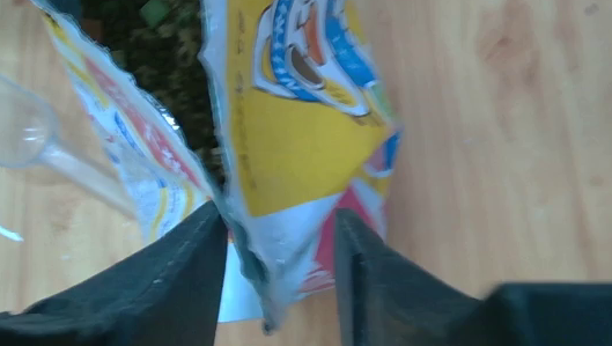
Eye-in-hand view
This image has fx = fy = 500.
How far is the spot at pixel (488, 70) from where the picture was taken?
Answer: 44.0 centimeters
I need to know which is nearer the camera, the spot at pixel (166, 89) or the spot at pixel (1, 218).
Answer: The spot at pixel (166, 89)
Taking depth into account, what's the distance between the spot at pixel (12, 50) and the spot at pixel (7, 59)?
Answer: 0.9 centimeters
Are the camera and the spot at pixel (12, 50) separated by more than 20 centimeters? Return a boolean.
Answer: True
